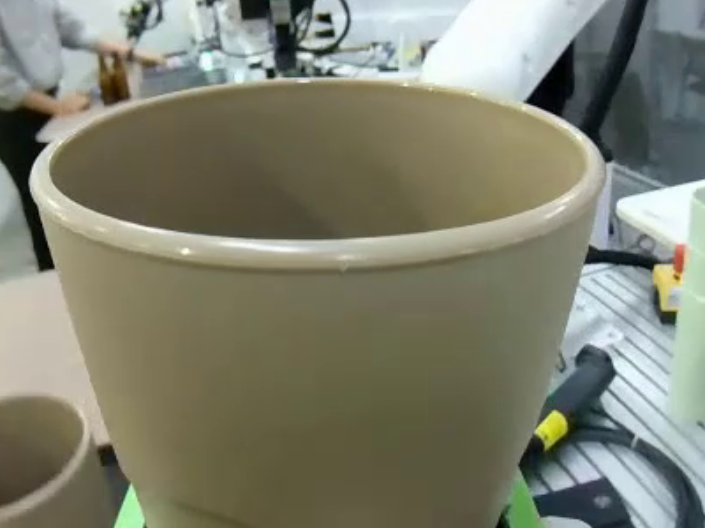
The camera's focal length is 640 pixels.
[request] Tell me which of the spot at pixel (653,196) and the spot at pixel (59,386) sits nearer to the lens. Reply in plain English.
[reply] Going with the spot at pixel (59,386).
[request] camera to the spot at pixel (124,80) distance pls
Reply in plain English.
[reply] Approximately 217.1 cm.
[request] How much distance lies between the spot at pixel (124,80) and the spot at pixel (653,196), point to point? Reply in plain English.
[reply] That's roughly 184.0 cm.
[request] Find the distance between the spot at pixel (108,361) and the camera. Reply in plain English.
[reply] 7.2 cm or so.
